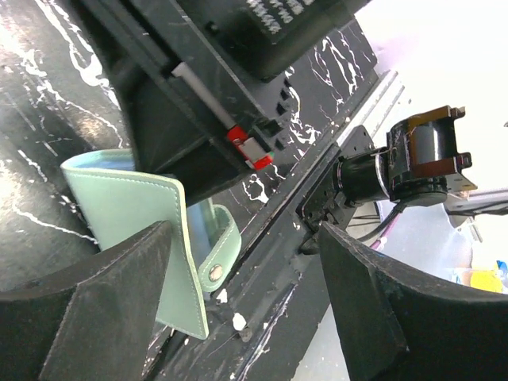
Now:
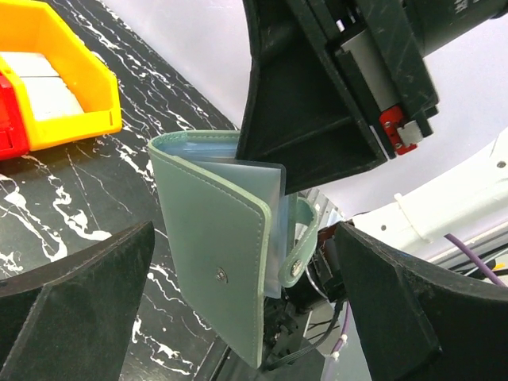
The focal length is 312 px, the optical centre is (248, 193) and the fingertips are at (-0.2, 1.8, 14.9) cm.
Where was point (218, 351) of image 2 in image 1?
[258, 224]
